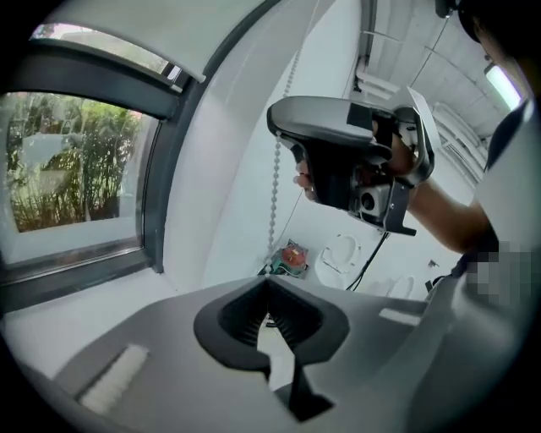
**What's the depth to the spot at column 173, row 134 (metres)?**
0.266 m

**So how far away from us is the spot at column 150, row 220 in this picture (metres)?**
0.371 m

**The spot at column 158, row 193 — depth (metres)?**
0.323 m

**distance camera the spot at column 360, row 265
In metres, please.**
1.283 m

